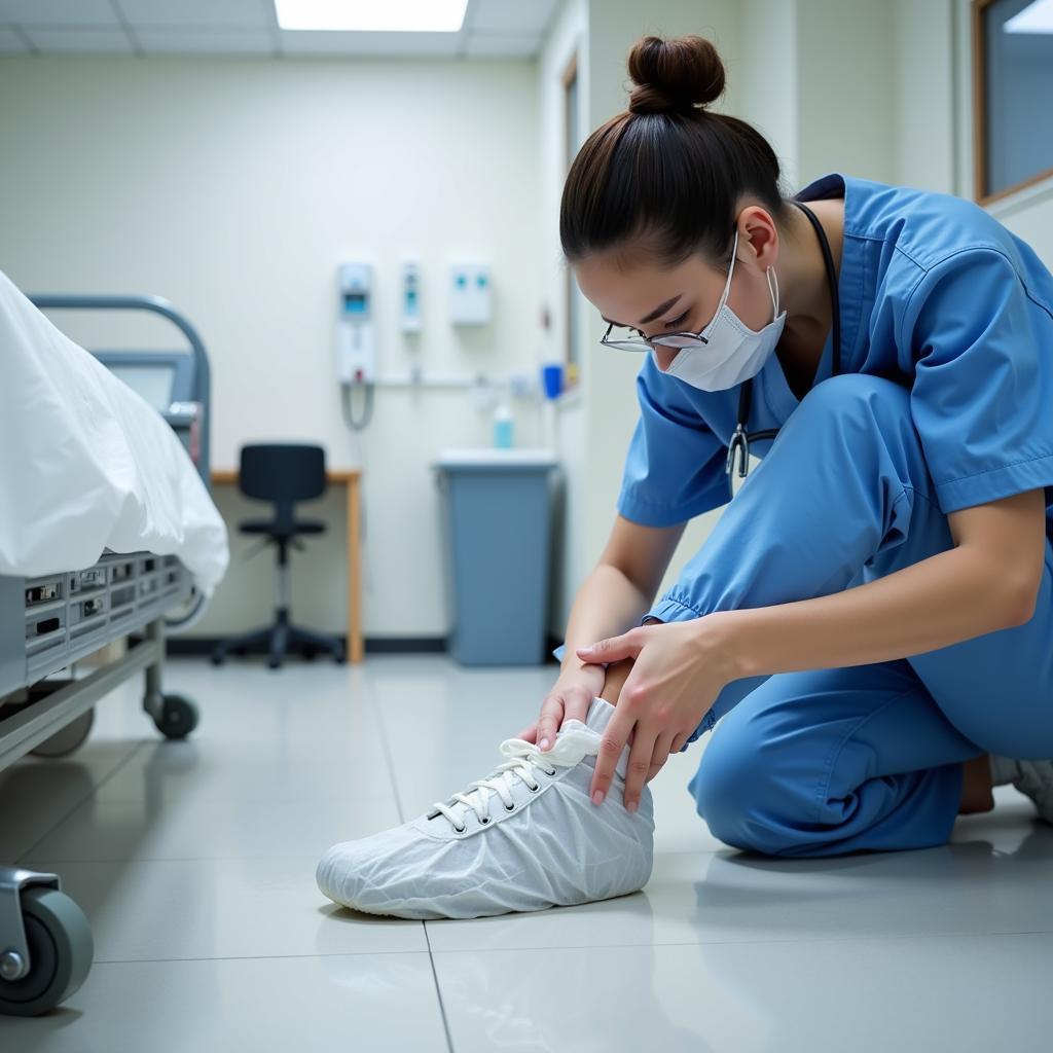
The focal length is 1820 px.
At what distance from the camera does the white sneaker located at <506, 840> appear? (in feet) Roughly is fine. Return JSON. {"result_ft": 5}
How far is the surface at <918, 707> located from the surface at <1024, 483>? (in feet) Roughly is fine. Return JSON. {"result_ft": 1}
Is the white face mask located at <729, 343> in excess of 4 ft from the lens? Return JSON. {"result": true}
